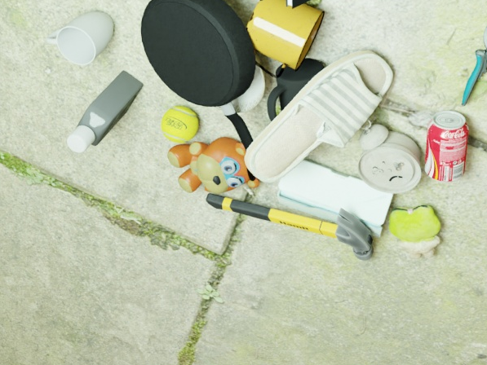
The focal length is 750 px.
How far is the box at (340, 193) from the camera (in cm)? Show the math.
Opposite edges: (280, 179), (387, 217)
Physical size ≈ 20.1 cm
Size in pixels = √((387 - 280)² + (217 - 179)²) = 114 px
Distance from the camera = focal length × physical size / size in pixels = 750 × 20.1 / 114 = 132.2 cm
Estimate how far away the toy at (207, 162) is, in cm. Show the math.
Opposite edges: (170, 162), (245, 149)
Physical size ≈ 13.7 cm
Size in pixels = √((245 - 170)² + (162 - 149)²) = 76 px
Distance from the camera = focal length × physical size / size in pixels = 750 × 13.7 / 76 = 135.2 cm
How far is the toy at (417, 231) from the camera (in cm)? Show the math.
Opposite edges: (388, 229), (441, 229)
Physical size ≈ 9.3 cm
Size in pixels = 441 - 388 = 53 px
Distance from the camera = focal length × physical size / size in pixels = 750 × 9.3 / 53 = 131.6 cm
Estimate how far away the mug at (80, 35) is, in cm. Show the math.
Opposite edges: (106, 13), (62, 56)
Physical size ≈ 10.5 cm
Size in pixels = √((106 - 62)² + (56 - 13)²) = 62 px
Distance from the camera = focal length × physical size / size in pixels = 750 × 10.5 / 62 = 127.0 cm
